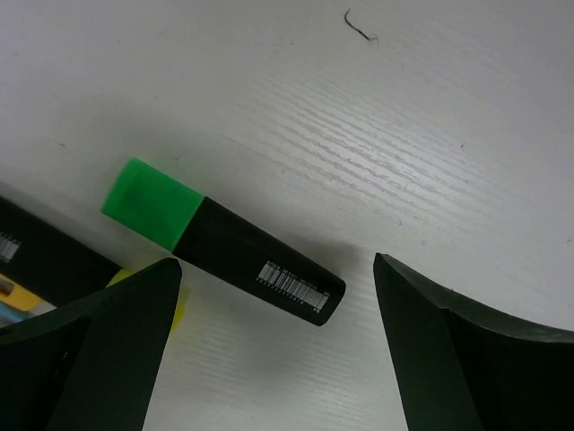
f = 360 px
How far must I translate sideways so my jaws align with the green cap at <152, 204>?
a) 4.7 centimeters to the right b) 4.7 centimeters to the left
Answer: b
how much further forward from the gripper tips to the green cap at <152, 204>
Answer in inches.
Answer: 0.5 inches
